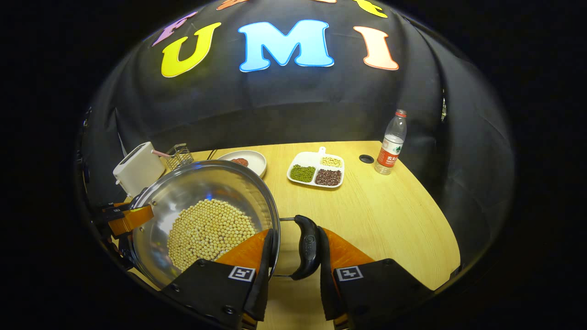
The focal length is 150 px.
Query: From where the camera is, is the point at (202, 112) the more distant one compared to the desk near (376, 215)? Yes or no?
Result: yes
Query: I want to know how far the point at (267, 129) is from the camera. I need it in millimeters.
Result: 591 mm
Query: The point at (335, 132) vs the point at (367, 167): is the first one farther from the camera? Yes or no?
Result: yes
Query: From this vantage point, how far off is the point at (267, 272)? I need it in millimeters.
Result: 70 mm
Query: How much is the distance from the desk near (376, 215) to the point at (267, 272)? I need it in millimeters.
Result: 310 mm
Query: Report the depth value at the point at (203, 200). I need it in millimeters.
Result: 231 mm
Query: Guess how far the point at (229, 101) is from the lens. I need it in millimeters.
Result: 494 mm
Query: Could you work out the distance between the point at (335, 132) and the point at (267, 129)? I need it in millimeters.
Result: 295 mm
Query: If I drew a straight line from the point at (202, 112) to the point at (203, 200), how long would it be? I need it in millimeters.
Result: 497 mm
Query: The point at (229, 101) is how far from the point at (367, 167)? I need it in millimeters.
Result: 593 mm
